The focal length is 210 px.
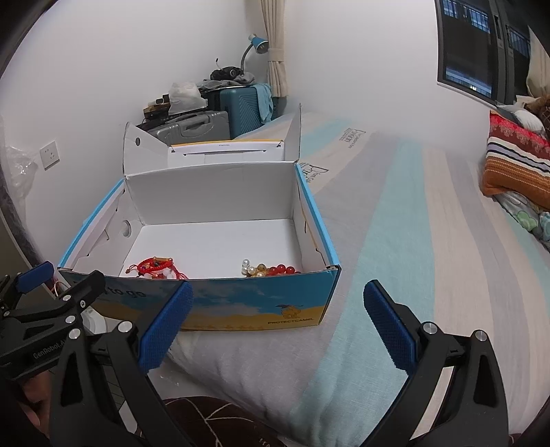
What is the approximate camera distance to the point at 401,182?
0.612 m

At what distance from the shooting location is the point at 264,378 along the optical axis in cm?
19.1

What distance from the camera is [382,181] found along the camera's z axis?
0.605 m

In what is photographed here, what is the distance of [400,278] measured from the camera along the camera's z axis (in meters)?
0.296

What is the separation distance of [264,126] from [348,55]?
69.7 centimetres

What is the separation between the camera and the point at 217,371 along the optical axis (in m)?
0.203

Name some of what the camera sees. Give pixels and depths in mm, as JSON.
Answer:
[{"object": "open cardboard box", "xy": [254, 303], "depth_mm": 195}, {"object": "bed", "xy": [394, 213], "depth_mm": 454}]

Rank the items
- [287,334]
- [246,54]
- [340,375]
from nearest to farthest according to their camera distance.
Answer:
[340,375] → [287,334] → [246,54]

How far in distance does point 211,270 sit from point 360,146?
863mm

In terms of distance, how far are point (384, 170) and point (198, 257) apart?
671 millimetres

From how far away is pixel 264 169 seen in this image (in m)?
0.353

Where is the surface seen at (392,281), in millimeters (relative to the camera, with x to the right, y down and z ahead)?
(176, 90, 293)

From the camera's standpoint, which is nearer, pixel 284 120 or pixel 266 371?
pixel 266 371

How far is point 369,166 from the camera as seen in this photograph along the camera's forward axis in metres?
0.712

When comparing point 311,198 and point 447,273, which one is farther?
point 447,273

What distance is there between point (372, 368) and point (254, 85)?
134.6 cm

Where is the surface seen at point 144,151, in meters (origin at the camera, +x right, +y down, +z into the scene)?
(-0.319, -0.168, 0.399)

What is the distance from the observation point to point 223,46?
0.967 m
